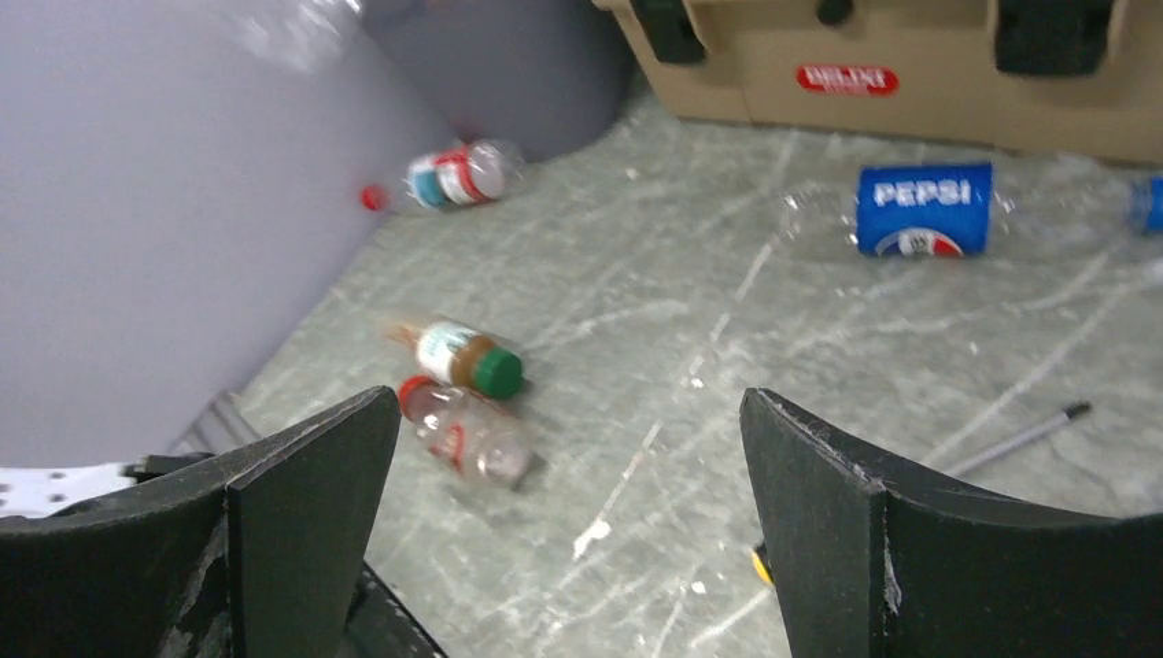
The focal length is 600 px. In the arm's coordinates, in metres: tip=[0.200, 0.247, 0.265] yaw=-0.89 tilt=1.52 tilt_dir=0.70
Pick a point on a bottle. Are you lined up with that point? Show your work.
Bottle: at (466, 431)
Where the gripper would land if it went straight down: (786, 605)
Gap right in the image ≈ -0.192 m
Gap up in the image ≈ 0.124 m
Image right, in the arm's axes = (cos(yaw), sin(yaw)) = (cos(-0.89), sin(-0.89)) = (0.629, -0.777)
Image up, in the arm's axes = (-sin(yaw), cos(yaw)) = (0.777, 0.629)
Move = gap right × image right + gap up × image up = -0.192 × (0.629, -0.777) + 0.124 × (0.777, 0.629) = (-0.024, 0.227) m
Goal = tip + move = (0.200, 0.247) + (-0.024, 0.227) = (0.176, 0.474) m
Distance to move = √((-0.024)² + 0.227²) = 0.228 m
Lined up (within 0.02 m)? 0.228 ≥ 0.02, so no
